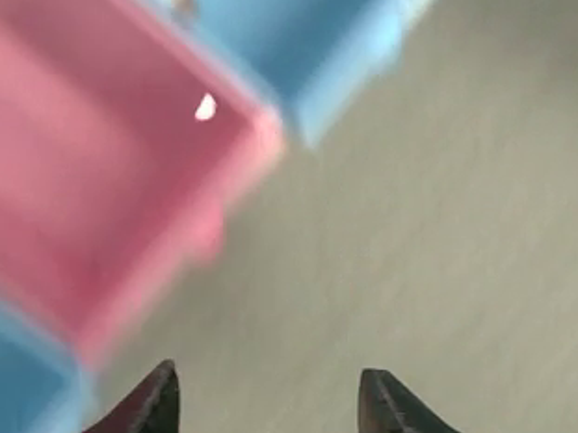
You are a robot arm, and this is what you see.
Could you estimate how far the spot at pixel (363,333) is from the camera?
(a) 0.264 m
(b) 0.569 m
a
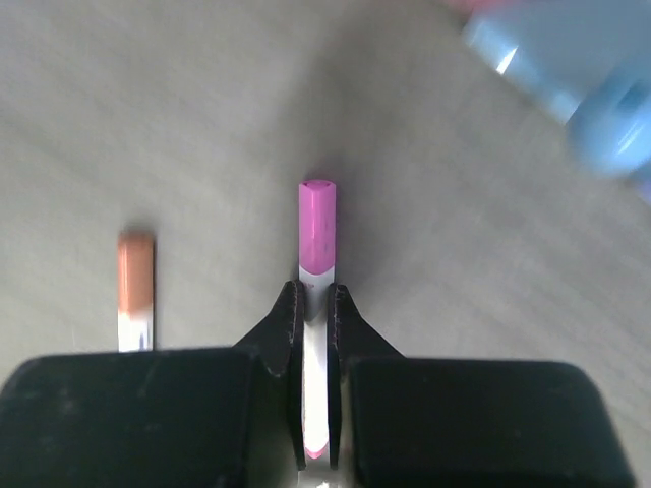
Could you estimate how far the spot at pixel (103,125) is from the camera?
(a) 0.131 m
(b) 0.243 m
a
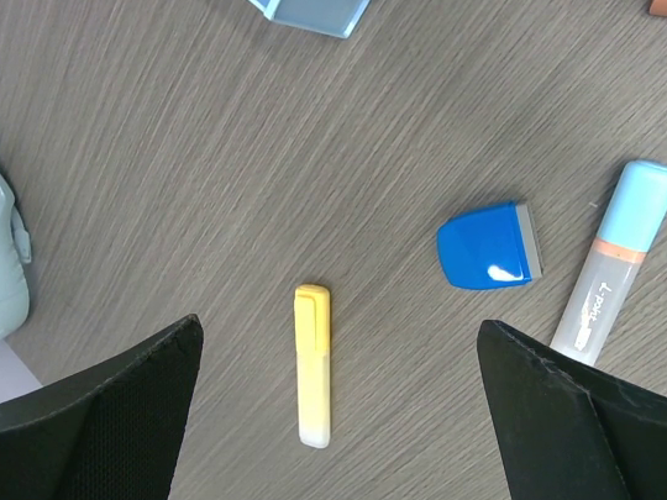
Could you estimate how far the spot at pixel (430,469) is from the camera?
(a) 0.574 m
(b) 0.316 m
b
